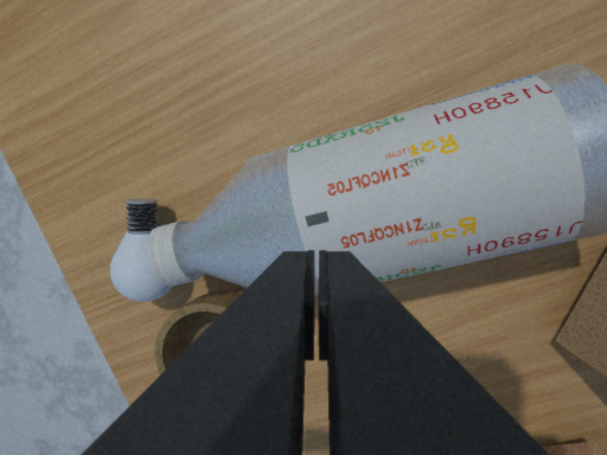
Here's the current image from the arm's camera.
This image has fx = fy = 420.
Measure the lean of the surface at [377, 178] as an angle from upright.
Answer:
68 degrees
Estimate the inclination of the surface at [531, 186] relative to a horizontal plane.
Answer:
6 degrees
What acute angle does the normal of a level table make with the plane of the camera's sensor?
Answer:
76 degrees
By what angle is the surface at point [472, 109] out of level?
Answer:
52 degrees
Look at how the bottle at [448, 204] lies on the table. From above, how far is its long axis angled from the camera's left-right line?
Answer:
16 degrees
